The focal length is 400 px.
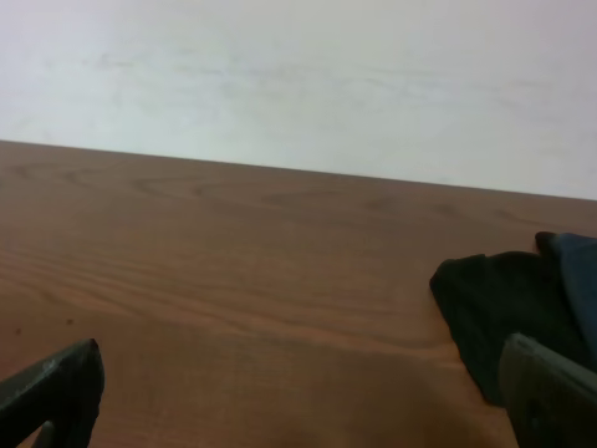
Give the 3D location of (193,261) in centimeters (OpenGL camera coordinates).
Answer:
(-10.7, -3.9, -41.2)

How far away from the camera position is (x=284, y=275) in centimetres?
39.8

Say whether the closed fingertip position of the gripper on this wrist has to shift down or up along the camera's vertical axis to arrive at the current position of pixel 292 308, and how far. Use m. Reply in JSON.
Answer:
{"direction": "down", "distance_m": 0.040}

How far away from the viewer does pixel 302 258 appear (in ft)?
1.390

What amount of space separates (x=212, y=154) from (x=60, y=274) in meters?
0.305

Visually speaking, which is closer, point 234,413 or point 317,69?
point 234,413

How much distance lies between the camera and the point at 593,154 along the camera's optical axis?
0.523 m

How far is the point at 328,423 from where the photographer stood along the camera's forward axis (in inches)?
10.36

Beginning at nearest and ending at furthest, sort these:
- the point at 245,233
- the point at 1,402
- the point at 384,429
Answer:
the point at 1,402 < the point at 384,429 < the point at 245,233

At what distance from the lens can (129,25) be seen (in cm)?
55.9

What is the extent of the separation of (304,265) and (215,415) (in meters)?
0.180

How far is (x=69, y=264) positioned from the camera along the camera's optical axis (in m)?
0.401

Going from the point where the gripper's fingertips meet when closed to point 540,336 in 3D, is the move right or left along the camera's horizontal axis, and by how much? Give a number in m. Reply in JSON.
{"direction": "right", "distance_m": 0.187}

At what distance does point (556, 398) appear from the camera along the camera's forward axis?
76 millimetres

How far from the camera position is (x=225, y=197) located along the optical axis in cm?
53.7

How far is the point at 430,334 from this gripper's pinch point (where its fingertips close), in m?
0.271

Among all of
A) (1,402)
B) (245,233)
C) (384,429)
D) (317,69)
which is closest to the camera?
(1,402)

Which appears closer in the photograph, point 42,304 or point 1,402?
point 1,402

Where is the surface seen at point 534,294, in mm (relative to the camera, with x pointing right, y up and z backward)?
(205, -61, -350)

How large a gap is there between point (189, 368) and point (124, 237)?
20.8cm

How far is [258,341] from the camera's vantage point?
0.323 m

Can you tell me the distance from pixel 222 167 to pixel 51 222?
0.243 metres

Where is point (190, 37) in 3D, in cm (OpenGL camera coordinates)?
(-14.8, 25.6, -55.1)

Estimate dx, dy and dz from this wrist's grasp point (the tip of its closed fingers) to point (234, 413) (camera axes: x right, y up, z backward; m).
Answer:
(-0.042, -0.092, -0.172)

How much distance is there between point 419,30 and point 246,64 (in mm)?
229

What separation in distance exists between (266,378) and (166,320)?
0.105m
